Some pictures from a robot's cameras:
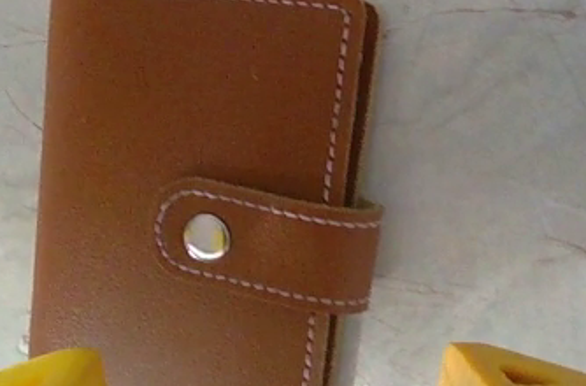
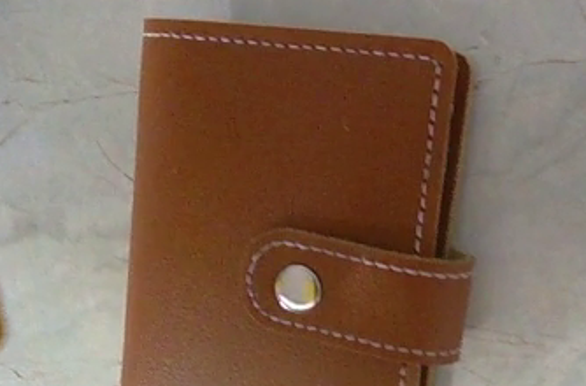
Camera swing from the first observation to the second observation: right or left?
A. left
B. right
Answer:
A
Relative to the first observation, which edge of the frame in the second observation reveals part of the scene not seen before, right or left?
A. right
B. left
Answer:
B
